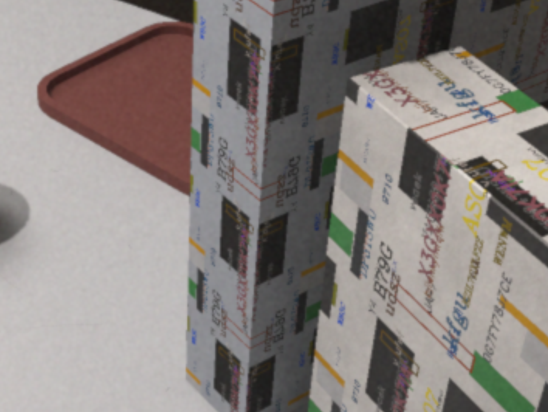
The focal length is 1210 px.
In this photo, does the box seen at 506,355 lie less than 22 centimeters from the point the shot was taken from? -> no
Please report the distance between the lens and pixel 451,37. -> Looks like 56.5 centimeters.
What's the z-distance of pixel 428,47 from the camera? -> 55.8 centimeters.
depth from camera for pixel 219,222 -> Roughly 57.5 centimeters.
How far away does pixel 344,321 sit from the point where this was shot? -> It's 54.8 centimeters away.
What's the 3D distance pixel 228,307 to the box seen at 506,355? -> Looks like 18.6 centimeters.
